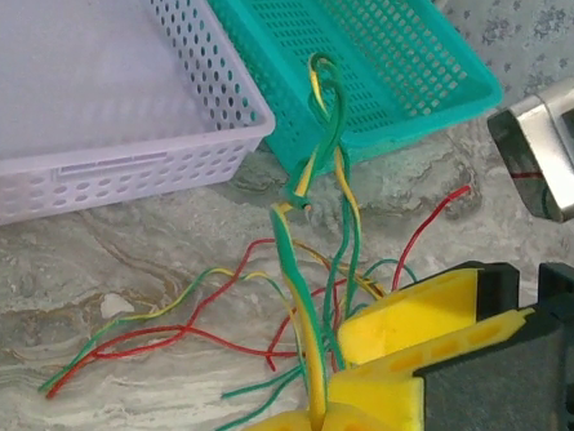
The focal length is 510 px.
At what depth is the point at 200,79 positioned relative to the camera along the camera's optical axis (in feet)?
1.52

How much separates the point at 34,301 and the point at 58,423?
8.2 centimetres

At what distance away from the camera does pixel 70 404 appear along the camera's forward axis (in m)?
0.31

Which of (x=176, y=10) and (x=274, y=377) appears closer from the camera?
(x=274, y=377)

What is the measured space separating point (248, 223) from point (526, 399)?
331mm

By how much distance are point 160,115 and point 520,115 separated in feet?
1.19

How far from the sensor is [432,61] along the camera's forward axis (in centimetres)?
56.3

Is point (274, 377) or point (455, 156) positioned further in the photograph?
point (455, 156)

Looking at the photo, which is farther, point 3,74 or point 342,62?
point 342,62

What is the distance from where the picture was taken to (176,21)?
1.577 ft

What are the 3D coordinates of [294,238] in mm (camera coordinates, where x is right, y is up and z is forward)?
(7, -20, 448)

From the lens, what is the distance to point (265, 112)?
1.297ft

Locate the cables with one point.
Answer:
(302,287)

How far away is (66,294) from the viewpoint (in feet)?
1.13

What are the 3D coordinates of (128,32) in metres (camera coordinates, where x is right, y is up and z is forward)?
(-0.151, 0.174, 0.500)

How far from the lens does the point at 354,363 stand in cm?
20.8

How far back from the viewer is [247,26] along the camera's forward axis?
409mm

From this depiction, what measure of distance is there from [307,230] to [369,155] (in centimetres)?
12.7
